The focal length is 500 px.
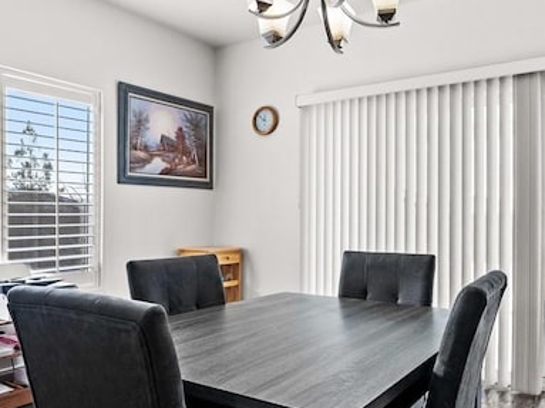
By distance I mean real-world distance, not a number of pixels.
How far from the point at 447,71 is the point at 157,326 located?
124 inches

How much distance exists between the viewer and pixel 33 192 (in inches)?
128

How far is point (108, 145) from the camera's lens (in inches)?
149

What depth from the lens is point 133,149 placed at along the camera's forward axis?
13.0 ft

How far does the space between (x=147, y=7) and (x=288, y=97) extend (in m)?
1.32

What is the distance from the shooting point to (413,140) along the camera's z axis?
364cm

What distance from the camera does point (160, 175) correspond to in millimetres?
4169

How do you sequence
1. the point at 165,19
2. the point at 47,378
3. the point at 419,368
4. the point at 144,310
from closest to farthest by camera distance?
1. the point at 144,310
2. the point at 47,378
3. the point at 419,368
4. the point at 165,19

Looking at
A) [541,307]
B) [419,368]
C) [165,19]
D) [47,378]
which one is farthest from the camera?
[165,19]

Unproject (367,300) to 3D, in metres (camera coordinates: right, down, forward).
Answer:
(0.47, 0.48, 2.46)

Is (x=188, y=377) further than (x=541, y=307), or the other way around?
(x=541, y=307)

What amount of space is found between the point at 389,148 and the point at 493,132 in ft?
2.40

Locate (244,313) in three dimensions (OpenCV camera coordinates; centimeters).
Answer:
(-12, 45, 205)

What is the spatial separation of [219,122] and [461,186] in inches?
91.2

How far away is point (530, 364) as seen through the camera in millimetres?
3121

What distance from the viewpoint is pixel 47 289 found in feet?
3.48

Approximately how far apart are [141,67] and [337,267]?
2250mm

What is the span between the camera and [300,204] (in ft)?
13.8

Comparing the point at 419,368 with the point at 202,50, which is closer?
the point at 419,368

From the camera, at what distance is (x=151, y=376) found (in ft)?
2.99

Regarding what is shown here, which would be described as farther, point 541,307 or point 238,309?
point 541,307

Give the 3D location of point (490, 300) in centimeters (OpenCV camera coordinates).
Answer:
(56, 25, 129)

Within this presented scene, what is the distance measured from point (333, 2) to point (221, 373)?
4.67 feet
